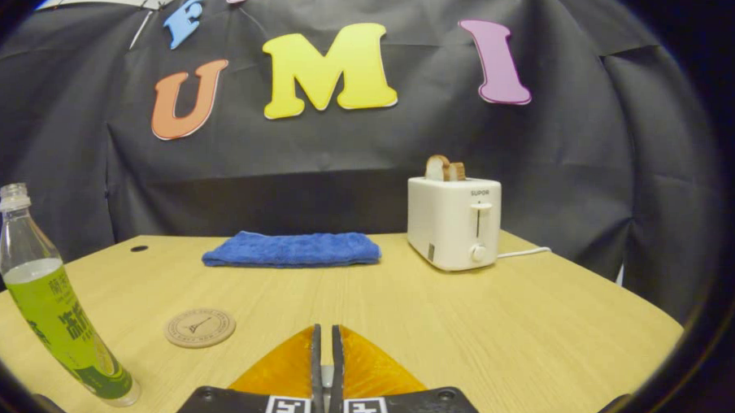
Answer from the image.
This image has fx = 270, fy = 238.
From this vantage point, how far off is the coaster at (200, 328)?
approx. 234 millimetres

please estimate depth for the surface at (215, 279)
approx. 392 millimetres

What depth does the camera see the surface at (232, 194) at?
approx. 725 millimetres

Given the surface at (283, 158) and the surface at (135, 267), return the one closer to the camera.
the surface at (135, 267)

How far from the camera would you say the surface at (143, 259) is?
approx. 471 millimetres

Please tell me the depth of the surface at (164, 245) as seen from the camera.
approx. 606 millimetres

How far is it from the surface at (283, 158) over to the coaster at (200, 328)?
approx. 561 millimetres

